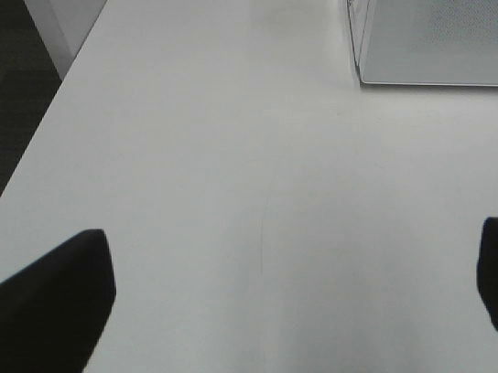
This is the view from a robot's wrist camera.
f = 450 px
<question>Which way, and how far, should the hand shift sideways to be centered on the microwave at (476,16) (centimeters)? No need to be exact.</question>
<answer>right by 19 cm</answer>
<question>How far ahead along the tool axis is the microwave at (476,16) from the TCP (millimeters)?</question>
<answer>372 mm</answer>
